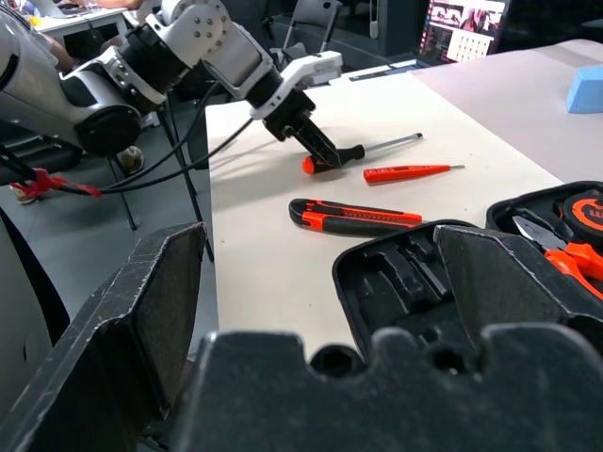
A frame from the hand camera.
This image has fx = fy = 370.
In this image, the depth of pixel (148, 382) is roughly 0.063 m.
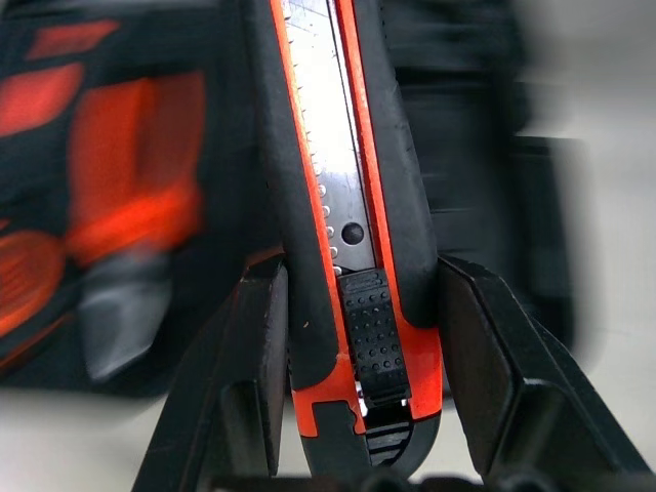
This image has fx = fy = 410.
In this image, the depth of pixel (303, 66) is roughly 0.096 m.
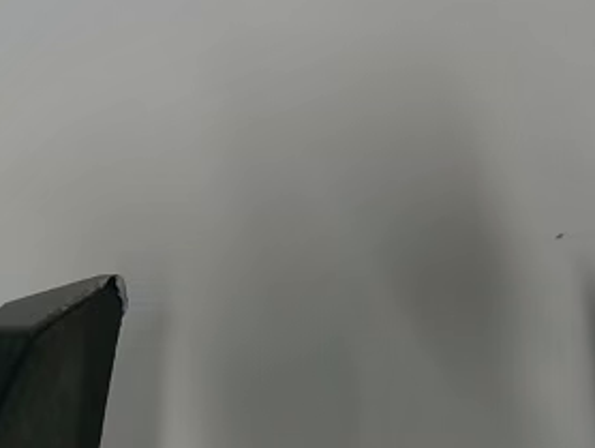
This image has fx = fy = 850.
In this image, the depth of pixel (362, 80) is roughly 0.148 m.
